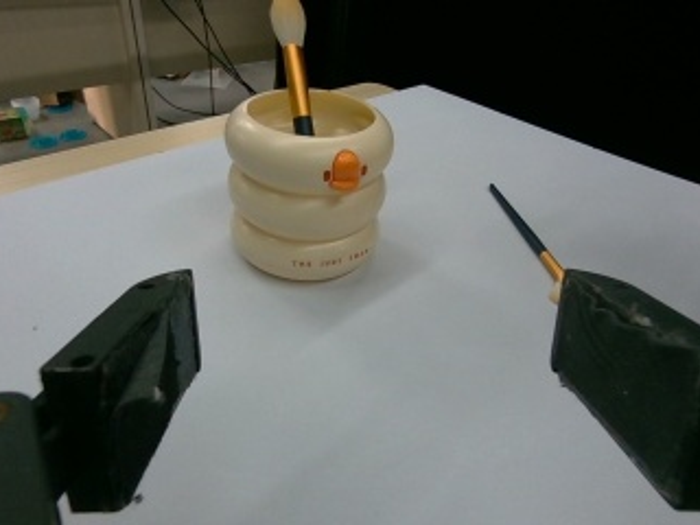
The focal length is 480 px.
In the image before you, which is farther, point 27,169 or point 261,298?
point 27,169

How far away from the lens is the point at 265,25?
69.43 inches

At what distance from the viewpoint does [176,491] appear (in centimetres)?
20.0

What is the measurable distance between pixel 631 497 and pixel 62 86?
1753mm

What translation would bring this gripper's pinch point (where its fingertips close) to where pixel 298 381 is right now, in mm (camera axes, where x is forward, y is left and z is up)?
(138, 34, -56)

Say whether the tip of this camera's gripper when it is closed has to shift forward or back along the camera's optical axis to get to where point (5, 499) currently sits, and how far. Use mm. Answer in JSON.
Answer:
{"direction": "back", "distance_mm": 67}

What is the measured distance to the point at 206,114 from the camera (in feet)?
7.075

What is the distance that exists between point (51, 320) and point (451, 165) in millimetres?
369

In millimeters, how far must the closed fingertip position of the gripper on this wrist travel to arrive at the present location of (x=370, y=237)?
202

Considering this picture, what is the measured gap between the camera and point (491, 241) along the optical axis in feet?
1.234

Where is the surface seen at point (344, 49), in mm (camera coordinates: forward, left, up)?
(1379, 17, 621)

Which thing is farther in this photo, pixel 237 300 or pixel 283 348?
pixel 237 300

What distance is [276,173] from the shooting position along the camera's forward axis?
0.261 metres

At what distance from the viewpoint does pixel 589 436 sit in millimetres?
244

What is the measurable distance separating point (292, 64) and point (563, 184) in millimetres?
301

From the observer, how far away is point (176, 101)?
89.15 inches

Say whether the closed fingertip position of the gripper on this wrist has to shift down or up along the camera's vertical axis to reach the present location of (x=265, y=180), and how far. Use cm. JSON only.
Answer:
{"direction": "up", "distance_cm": 5.4}

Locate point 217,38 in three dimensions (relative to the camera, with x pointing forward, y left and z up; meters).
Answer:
(1.679, 0.474, 0.802)

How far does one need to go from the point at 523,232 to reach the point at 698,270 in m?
0.135

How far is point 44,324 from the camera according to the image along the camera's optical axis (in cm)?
26.3

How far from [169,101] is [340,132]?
2.217 metres

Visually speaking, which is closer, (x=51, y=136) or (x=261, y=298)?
(x=261, y=298)

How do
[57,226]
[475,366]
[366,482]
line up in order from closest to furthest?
[366,482] → [475,366] → [57,226]

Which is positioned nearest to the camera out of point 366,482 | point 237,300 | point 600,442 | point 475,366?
point 366,482

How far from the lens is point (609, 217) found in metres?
0.425

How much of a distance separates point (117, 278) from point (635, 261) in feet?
1.244

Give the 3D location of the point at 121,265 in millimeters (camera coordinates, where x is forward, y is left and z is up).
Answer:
(310, 152, -2)
